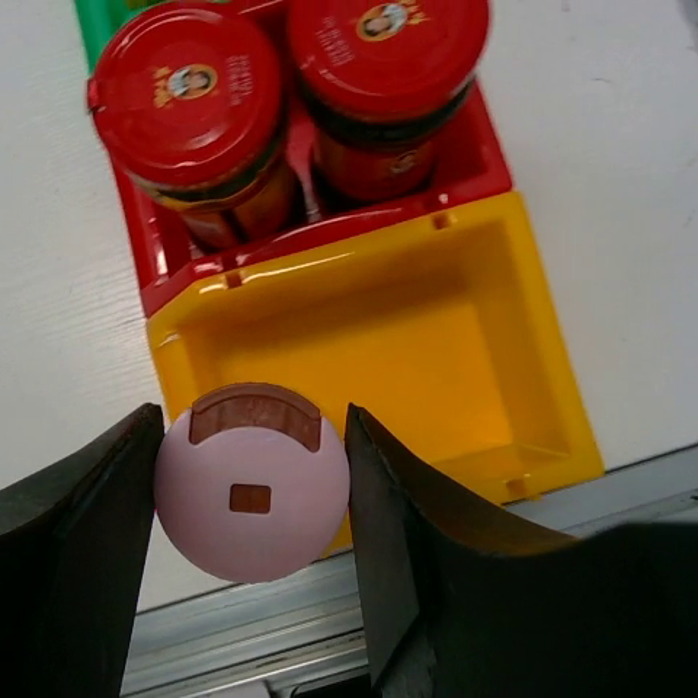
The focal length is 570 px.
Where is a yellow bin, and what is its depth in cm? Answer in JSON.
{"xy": [419, 320], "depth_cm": 30.6}
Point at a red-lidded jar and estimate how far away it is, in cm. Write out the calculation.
Location: (186, 108)
Edges: (102, 139), (283, 112)
Apparent size = sqrt((283 - 102)^2 + (139 - 112)^2) = 183 px
Physical size ≈ 6.1 cm
Distance = focal length * physical size / apparent size = 570 * 6.1 / 183 = 19.0 cm
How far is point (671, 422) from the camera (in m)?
0.292
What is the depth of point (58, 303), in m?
0.331
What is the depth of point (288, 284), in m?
0.246
